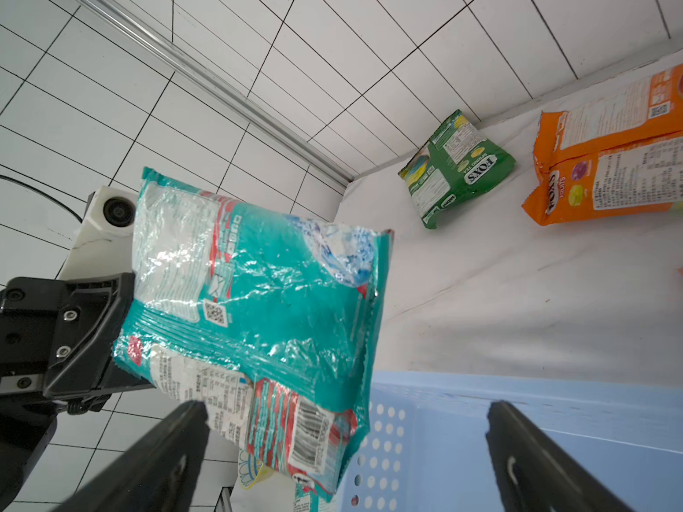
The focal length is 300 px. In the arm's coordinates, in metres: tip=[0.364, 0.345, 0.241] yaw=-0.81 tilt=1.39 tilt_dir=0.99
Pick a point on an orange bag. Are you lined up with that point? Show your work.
Orange bag: pixel (673, 144)
Where the gripper would land if it went straight down: (611, 502)
Error right in the picture ≈ 0.156 m
Error up in the picture ≈ 0.176 m
Picture right, in the arm's axes = (cos(yaw), sin(yaw)) = (cos(-0.81), sin(-0.81)) = (0.689, -0.724)
Picture up, in the arm's axes = (-sin(yaw), cos(yaw)) = (0.724, 0.689)
Move = error right × picture right + error up × picture up = 0.156 × (0.689, -0.724) + 0.176 × (0.724, 0.689) = (0.235, 0.008) m
New position = tip + move = (0.364, 0.345) + (0.235, 0.008) = (0.599, 0.353) m
Length of the move = √(0.235² + 0.008²) = 0.235 m
Lined up (within 0.02 m)? 0.235 ≥ 0.02, so no
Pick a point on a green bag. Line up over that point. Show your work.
Green bag: pixel (456, 168)
Where the gripper would land if it went straight down: (611, 502)
Error right in the picture ≈ 0.013 m, ignoring height (the point only appears left of the landing spot because of the viewpoint)
Error up in the picture ≈ 0.343 m
Picture right, in the arm's axes = (cos(yaw), sin(yaw)) = (cos(-0.81), sin(-0.81)) = (0.689, -0.724)
Picture up, in the arm's axes = (-sin(yaw), cos(yaw)) = (0.724, 0.689)
Move = error right × picture right + error up × picture up = 0.013 × (0.689, -0.724) + 0.343 × (0.724, 0.689) = (0.257, 0.227) m
New position = tip + move = (0.364, 0.345) + (0.257, 0.227) = (0.621, 0.572) m
Length of the move = √(0.257² + 0.227²) = 0.343 m
Lined up to begin with (within 0.02 m)? 0.343 ≥ 0.02, so no
